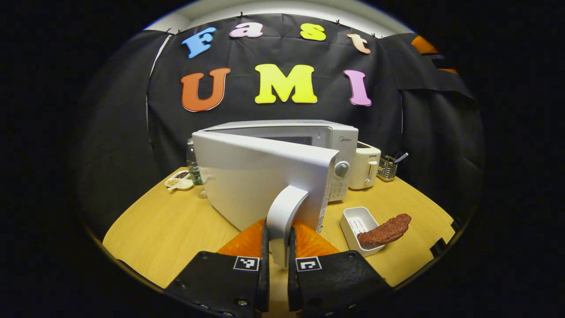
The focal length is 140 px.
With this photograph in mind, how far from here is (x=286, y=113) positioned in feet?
2.32

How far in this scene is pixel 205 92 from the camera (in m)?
0.59

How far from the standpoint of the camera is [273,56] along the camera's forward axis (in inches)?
23.48

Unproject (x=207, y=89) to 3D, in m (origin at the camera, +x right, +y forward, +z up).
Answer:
(-0.402, 0.591, 0.435)

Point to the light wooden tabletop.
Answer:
[167,229]

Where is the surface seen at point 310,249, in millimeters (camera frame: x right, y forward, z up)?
(20, 80, -71)

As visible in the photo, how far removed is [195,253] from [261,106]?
73.6cm

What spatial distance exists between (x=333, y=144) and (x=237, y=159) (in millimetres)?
224

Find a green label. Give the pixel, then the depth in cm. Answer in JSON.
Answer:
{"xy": [196, 176], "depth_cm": 36.9}

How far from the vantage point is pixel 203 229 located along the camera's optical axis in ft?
0.87

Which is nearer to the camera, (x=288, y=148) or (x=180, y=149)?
(x=288, y=148)

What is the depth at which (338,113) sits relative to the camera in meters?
0.71

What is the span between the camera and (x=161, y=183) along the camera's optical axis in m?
0.44

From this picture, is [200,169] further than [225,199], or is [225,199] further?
[200,169]

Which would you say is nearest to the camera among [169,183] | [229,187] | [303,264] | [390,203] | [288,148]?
[303,264]

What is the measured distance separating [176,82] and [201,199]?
75.7 cm

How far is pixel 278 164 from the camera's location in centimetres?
12.8

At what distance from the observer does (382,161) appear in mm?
489

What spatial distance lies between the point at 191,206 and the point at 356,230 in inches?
17.98
